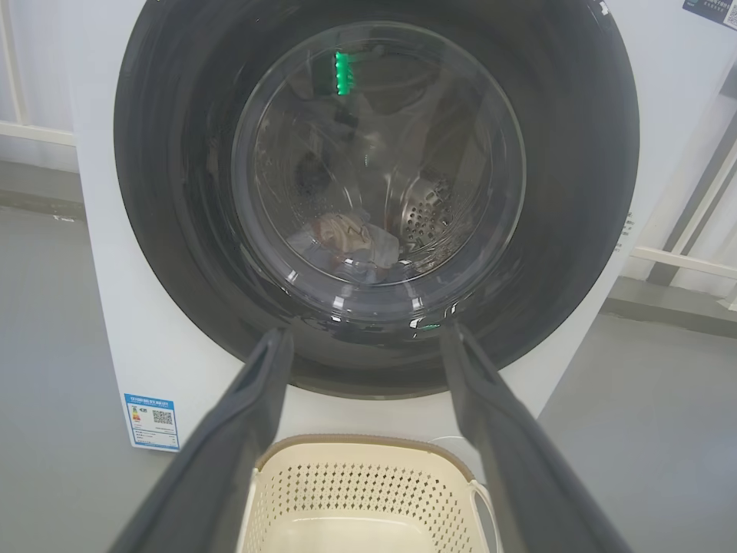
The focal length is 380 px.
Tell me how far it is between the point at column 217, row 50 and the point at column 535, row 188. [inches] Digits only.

11.8

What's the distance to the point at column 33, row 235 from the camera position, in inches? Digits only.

39.8

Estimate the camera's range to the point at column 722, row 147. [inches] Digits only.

43.6

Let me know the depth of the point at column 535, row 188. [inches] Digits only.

13.7

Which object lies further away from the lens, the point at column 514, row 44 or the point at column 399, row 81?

point at column 399, row 81

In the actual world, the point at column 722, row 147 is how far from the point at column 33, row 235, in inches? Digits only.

81.4

